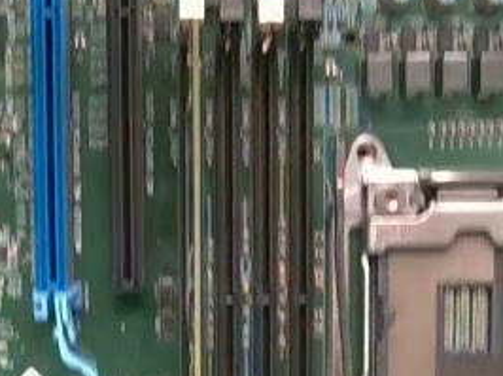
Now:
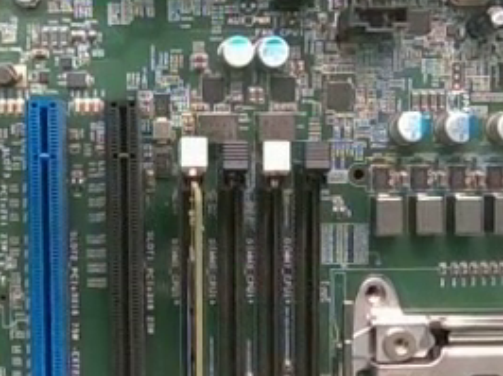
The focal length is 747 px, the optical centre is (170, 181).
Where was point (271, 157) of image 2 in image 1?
[266, 7]
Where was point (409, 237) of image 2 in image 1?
[399, 97]
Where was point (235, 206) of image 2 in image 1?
[232, 68]
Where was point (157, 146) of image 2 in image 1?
[157, 11]
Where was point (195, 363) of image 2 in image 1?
[193, 222]
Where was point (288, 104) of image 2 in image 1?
out of view
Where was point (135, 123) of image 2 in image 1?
out of view
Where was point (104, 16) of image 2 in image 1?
out of view
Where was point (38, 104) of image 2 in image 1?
out of view
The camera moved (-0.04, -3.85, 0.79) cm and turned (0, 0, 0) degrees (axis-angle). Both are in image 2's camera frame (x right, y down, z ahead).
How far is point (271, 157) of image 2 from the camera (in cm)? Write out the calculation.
Same point in image 1: (266, 7)
Lens distortion: small
Corrected for the turn = (266, 7) rotated by (0, 0, 0) degrees = (266, 7)
Parallax in y = 7 - 157 = -150 px
Pixels from centre = 7 - 181 = -174 px
Depth = (focal length * move down - pixels from centre * move ahead) / parallax = (747 * (-3.85) - (-174) * 0.79) / (-150) = (-2875.95 - (-137.46)) / (-150) = -2738.49 / (-150) = 18.3 cm
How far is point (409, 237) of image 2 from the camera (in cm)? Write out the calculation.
Same point in image 1: (399, 97)
Lens distortion: small
Corrected for the turn = (399, 97) rotated by (0, 0, 0) degrees = (399, 97)
Parallax in y = 97 - 237 = -140 px
Pixels from centre = 97 - 181 = -84 px
Depth = (focal length * move down - pixels from centre * move ahead) / parallax = (747 * (-3.85) - (-84) * 0.79) / (-140) = (-2875.95 - (-66.36)) / (-140) = -2809.59 / (-140) = 20.1 cm
